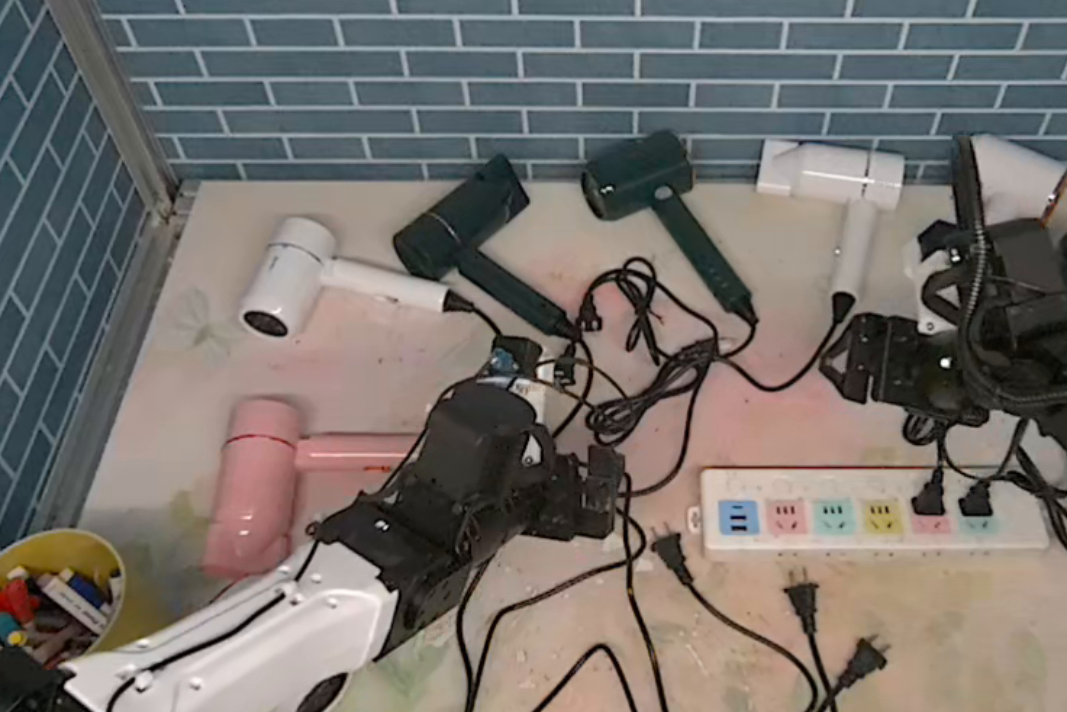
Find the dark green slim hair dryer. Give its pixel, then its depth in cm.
(444, 242), 111.8 cm
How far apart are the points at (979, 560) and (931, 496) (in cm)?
7.0
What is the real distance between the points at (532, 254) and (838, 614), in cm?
49.6
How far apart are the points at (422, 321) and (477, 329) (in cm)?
5.9
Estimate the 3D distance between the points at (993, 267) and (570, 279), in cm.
55.4
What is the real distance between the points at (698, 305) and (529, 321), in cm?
17.7
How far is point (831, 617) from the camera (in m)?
0.91
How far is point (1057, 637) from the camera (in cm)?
90.8
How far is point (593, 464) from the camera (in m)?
0.79
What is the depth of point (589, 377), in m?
1.06
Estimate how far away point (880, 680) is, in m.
0.88
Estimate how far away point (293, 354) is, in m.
1.09
